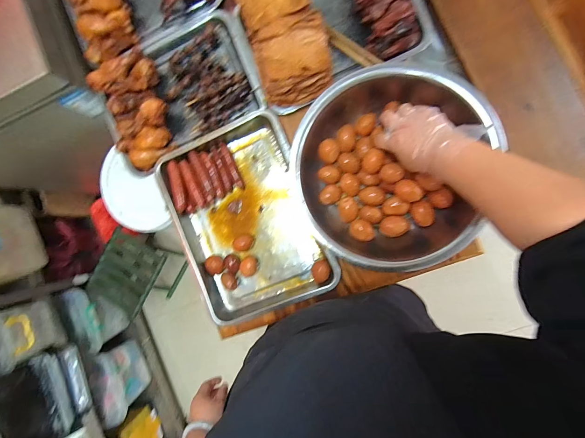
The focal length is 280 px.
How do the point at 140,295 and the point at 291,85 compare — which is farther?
the point at 140,295

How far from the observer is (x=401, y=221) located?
0.554 meters

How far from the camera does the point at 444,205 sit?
1.773 ft

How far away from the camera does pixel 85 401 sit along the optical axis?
38.98 inches

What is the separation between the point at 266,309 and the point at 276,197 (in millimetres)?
254

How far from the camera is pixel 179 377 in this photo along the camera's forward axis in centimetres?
141.8

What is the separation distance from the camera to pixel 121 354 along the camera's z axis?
121.1cm

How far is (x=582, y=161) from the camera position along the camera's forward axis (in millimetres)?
825

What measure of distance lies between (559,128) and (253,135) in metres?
0.871

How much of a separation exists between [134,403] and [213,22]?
4.880 feet

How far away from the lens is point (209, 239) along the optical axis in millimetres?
647

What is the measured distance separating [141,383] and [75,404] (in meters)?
0.305

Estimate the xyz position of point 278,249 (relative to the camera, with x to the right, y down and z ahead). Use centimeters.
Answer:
(-3.3, 6.7, 62.1)

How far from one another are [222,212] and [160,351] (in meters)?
1.199

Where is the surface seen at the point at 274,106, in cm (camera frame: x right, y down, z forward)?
(-3.8, -23.7, 59.4)

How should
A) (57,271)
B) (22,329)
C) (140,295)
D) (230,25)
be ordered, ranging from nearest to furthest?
(230,25) → (22,329) → (57,271) → (140,295)

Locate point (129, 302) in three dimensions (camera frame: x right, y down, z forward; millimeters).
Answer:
(-783, 400, 1319)

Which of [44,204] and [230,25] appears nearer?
[230,25]

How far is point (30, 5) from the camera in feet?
1.789

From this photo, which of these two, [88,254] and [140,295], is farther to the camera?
[140,295]

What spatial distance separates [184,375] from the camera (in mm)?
1422

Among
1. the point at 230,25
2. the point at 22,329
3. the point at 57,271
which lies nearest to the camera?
the point at 230,25

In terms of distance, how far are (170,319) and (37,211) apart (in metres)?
0.775
